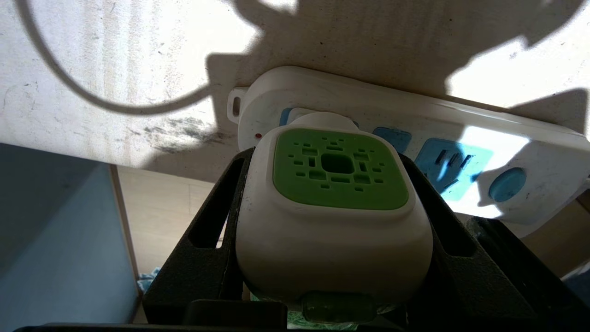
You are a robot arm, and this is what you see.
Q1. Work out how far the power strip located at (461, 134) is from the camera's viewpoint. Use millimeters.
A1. Approx. 134 mm

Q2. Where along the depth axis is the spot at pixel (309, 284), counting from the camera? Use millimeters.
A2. Approx. 71 mm

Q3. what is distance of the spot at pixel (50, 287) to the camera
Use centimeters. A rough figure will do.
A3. Approx. 77 cm

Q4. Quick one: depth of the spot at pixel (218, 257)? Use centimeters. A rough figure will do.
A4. Approx. 7 cm

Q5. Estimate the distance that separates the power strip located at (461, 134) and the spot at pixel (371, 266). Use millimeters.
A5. Approx. 94 mm

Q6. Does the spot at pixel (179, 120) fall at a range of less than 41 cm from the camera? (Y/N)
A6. Y

